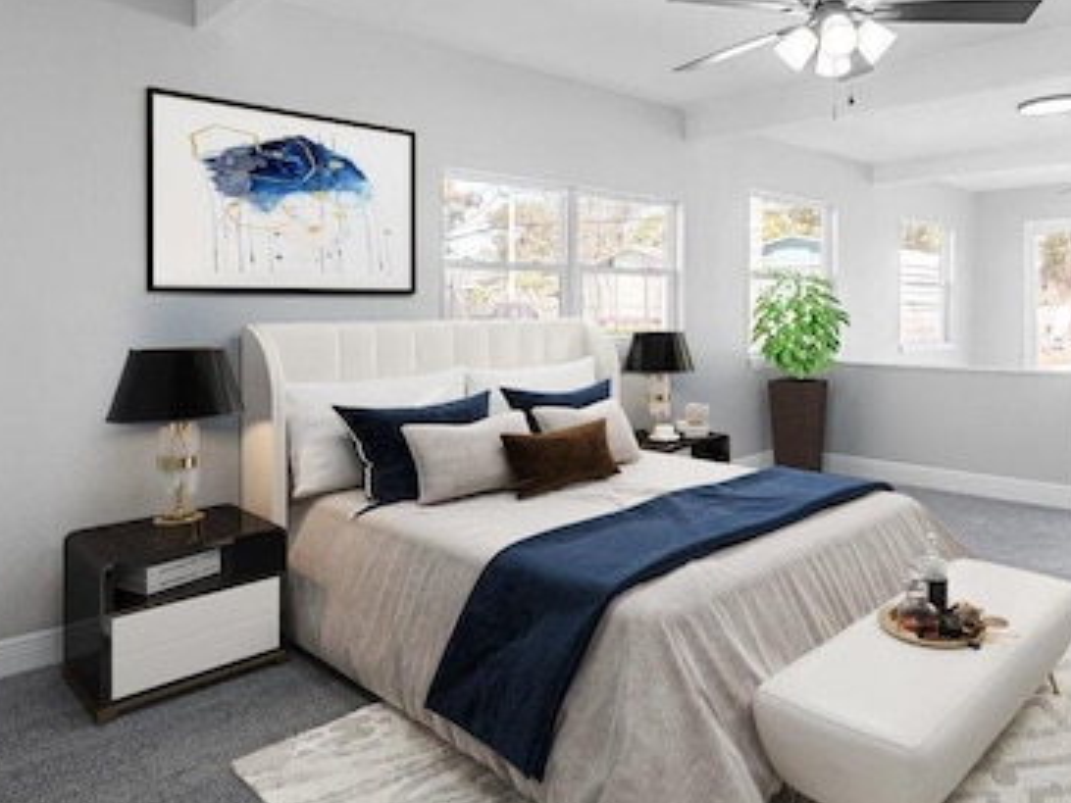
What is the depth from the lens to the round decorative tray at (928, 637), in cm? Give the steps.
Edge pixels: (878, 625), (1009, 625)
Physical size across the view ≈ 35.9 cm
Size in the image = 1009 - 878 = 131 px
Focal length ≈ 840 px
Depth = focal length * physical size / size in the image = 840 * 35.9 / 131 = 230.2 cm
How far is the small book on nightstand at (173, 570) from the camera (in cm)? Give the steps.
Edge pixels: (115, 587), (221, 564)
Physical size across the view ≈ 36.5 cm
Size in the image = sqrt((221 - 115)^2 + (587 - 564)^2) = 108 px
Depth = focal length * physical size / size in the image = 840 * 36.5 / 108 = 283.9 cm
